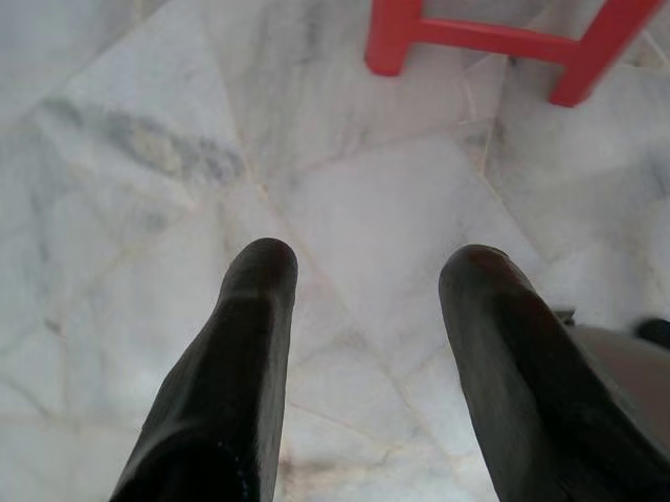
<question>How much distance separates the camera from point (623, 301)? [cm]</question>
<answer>62.9</answer>
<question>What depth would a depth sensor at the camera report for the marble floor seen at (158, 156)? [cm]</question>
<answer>71.1</answer>
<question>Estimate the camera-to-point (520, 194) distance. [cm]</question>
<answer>64.5</answer>
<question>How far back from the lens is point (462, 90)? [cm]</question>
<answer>65.6</answer>
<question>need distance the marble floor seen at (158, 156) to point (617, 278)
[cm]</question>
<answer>74.8</answer>
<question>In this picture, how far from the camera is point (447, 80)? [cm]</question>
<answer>65.9</answer>
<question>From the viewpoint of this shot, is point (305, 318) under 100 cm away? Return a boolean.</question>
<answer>True</answer>
